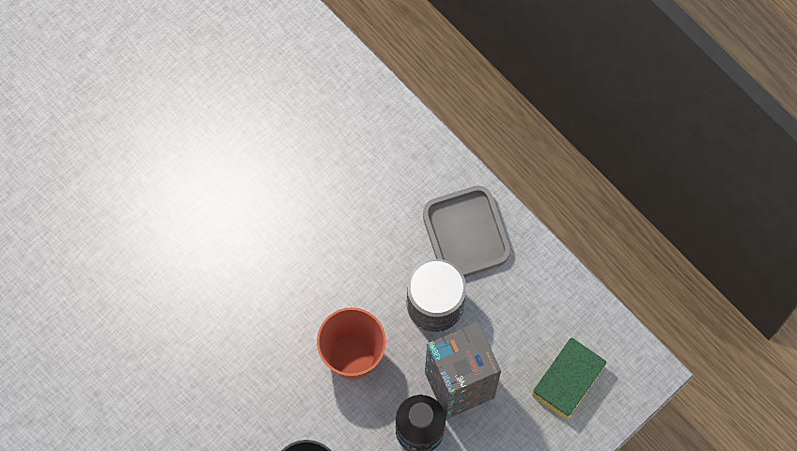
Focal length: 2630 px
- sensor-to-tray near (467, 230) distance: 3.41 meters
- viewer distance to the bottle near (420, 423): 3.23 meters
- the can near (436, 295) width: 0.07 meters
